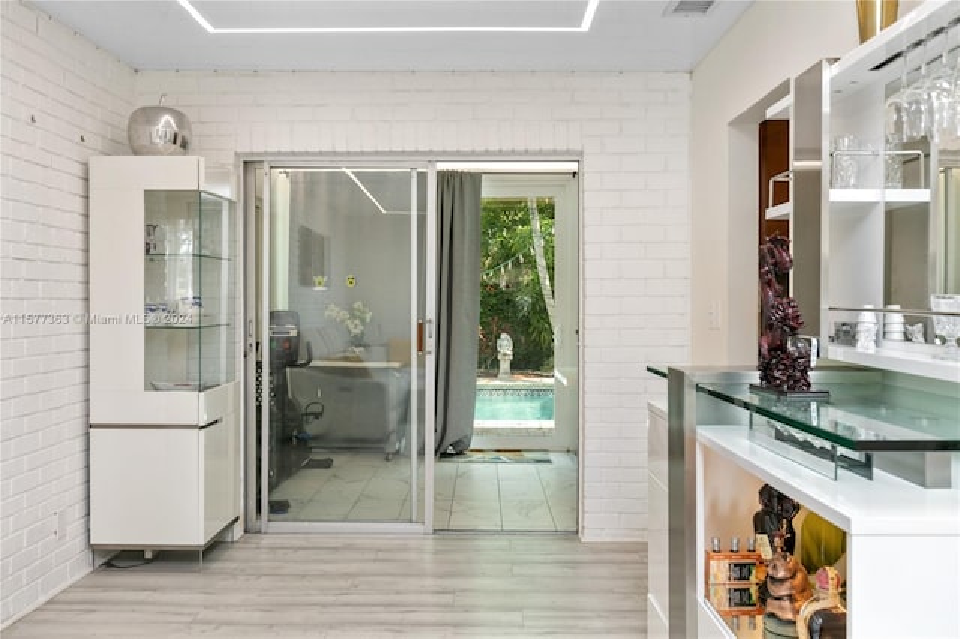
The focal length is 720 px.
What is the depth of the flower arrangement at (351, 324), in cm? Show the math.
Edges: (325, 313), (372, 313)
Physical size ≈ 28.0 cm
Apparent size = 372 - 325 = 47 px
Depth = focal length · physical size / apparent size = 720 · 28.0 / 47 = 428.9 cm
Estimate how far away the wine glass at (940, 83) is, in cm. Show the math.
Edges: (946, 32), (946, 146)
Physical size ≈ 26.2 cm
Apparent size = 146 - 32 = 114 px
Depth = focal length · physical size / apparent size = 720 · 26.2 / 114 = 165.5 cm
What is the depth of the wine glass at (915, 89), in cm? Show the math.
Edges: (924, 46), (920, 139)
Physical size ≈ 22.1 cm
Apparent size = √((924 - 920)² + (139 - 46)²) = 93 px
Depth = focal length · physical size / apparent size = 720 · 22.1 / 93 = 171.1 cm
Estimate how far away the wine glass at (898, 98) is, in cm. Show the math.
Edges: (902, 56), (899, 144)
Physical size ≈ 22.2 cm
Apparent size = √((902 - 899)² + (144 - 56)²) = 88 px
Depth = focal length · physical size / apparent size = 720 · 22.2 / 88 = 181.6 cm
